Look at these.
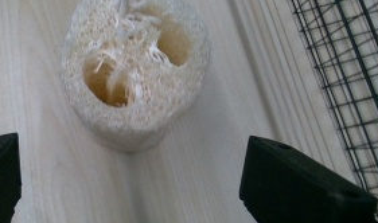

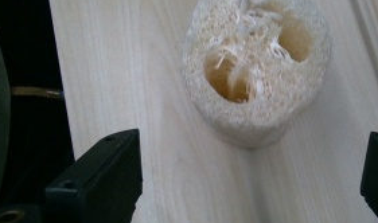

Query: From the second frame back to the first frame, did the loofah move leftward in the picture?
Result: Yes
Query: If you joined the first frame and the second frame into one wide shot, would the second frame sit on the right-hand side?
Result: No
